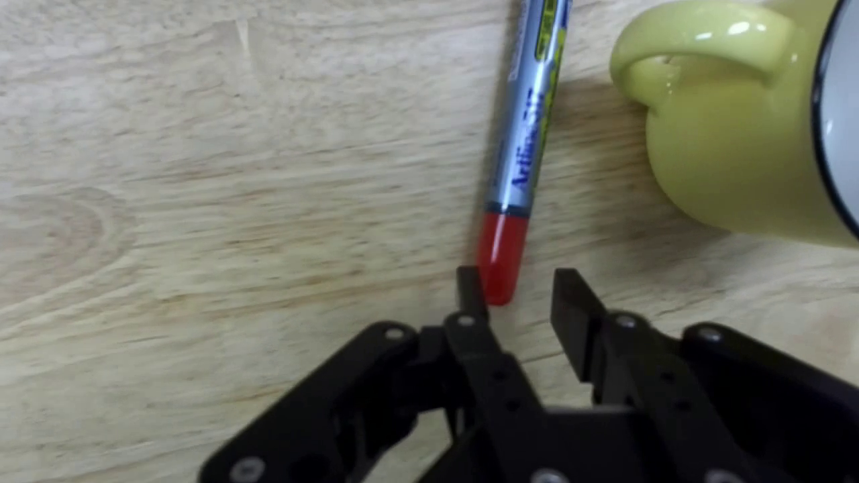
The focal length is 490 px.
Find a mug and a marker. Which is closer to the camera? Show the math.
Mug: pixel (741, 69), depth ≈ 14.2 cm
Marker: pixel (532, 79), depth ≈ 18.0 cm
Depths: 14.2 < 18.0
Closer to the camera: mug
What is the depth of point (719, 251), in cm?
22.1
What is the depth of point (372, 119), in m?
0.191
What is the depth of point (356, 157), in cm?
19.2
